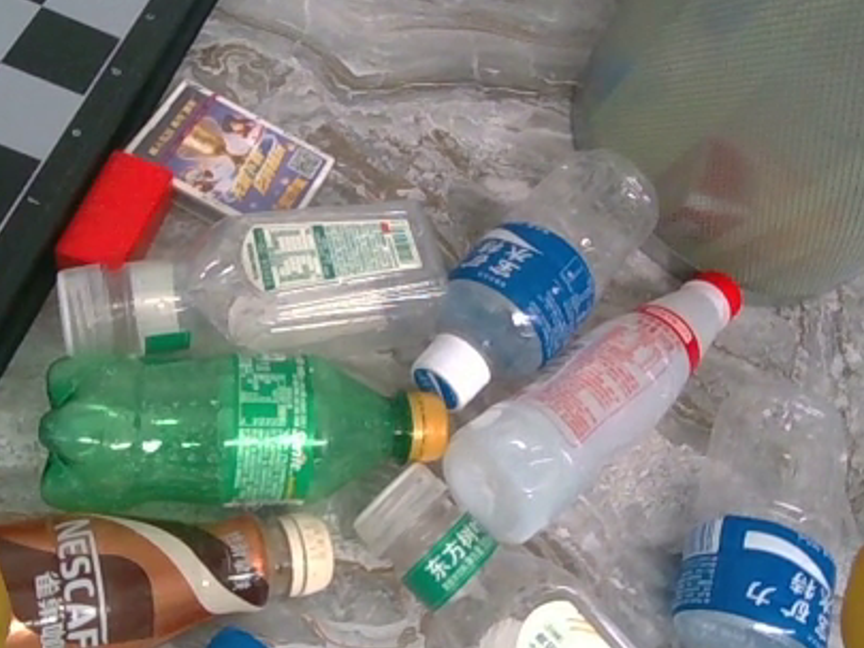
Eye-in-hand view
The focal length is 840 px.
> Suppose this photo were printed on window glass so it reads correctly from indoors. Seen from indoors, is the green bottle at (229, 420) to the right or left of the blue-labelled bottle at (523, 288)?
left
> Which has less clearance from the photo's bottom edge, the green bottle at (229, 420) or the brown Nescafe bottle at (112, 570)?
the brown Nescafe bottle
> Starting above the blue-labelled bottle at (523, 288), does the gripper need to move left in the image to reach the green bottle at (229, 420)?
yes
